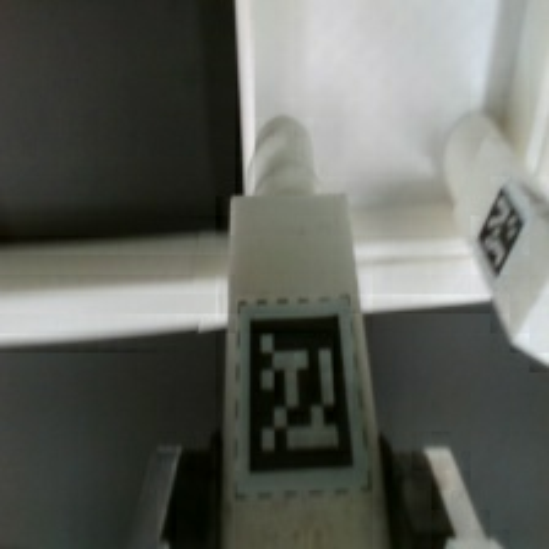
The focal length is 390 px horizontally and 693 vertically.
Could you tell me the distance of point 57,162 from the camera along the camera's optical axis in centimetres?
23.3

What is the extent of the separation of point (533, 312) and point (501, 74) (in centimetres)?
9.8

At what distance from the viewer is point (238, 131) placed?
232 mm

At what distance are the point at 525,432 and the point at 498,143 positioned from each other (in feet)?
0.66

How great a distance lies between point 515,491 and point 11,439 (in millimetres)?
448

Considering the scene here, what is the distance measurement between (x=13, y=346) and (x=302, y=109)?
226mm

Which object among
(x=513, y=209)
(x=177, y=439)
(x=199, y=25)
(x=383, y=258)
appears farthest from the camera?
(x=177, y=439)

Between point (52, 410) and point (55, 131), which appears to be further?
point (52, 410)

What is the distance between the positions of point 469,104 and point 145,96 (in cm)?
19.1

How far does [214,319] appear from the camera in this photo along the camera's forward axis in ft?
0.79

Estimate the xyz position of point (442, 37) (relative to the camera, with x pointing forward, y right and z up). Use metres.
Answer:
(0.220, 0.093, 0.074)

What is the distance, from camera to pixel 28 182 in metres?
0.24

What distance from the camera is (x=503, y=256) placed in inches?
7.44

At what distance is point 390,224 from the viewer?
244 millimetres

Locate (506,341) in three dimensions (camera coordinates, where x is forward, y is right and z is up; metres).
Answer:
(0.305, 0.179, -0.032)

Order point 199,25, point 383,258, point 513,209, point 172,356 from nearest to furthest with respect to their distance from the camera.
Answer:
point 513,209 → point 199,25 → point 383,258 → point 172,356

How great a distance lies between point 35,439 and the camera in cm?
31.1

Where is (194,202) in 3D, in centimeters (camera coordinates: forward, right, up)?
(24.7, -5.3, 2.4)

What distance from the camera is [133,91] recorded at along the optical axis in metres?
0.22

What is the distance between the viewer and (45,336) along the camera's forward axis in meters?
0.24

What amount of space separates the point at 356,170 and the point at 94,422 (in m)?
0.23

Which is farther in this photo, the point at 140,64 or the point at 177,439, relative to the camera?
the point at 177,439

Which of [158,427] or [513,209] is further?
[158,427]
